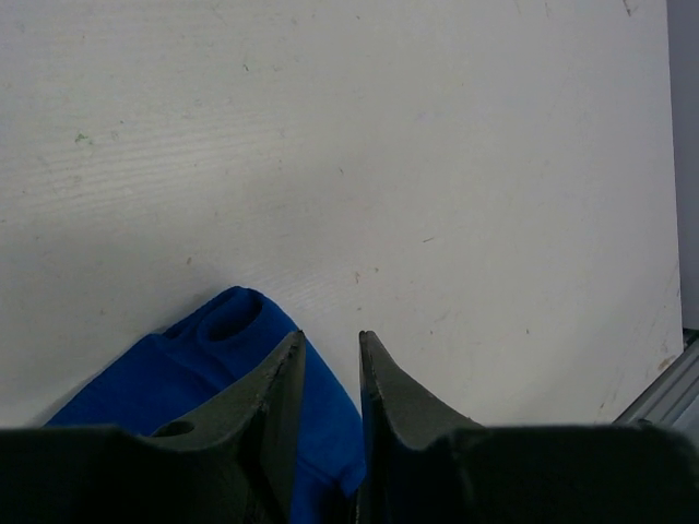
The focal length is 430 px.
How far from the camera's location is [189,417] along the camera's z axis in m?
0.08

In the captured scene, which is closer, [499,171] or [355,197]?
[355,197]

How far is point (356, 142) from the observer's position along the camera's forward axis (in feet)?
0.85

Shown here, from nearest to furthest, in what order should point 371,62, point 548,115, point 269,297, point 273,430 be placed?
point 273,430
point 269,297
point 371,62
point 548,115

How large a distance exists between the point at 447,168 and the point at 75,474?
297 millimetres

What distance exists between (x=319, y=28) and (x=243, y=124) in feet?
0.24

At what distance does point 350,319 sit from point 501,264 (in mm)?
147

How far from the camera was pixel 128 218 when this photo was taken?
0.644ft

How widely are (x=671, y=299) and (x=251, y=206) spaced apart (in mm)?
545

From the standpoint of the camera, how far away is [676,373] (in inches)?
21.37

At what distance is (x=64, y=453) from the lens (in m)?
0.03

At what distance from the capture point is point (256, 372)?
0.10 m

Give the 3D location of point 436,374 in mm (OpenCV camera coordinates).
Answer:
(58, 80, 312)

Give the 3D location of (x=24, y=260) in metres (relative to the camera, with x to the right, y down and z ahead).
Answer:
(-0.139, -0.002, 0.176)

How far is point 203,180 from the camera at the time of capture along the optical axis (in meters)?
0.21

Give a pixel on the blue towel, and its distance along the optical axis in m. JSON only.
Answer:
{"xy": [208, 360], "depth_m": 0.201}

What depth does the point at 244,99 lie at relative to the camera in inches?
8.70

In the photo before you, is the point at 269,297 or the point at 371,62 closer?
the point at 269,297
